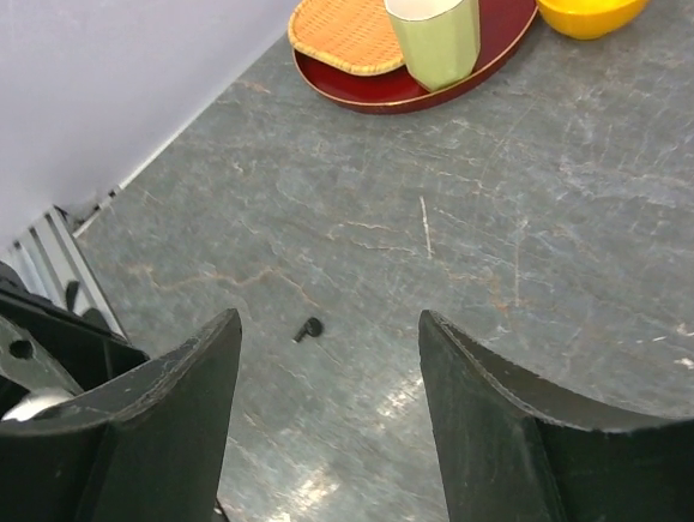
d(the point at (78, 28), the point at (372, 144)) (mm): 389
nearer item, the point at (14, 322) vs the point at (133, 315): point at (14, 322)
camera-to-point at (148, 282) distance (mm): 549
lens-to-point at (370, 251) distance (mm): 466
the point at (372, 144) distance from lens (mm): 520
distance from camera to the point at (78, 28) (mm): 554
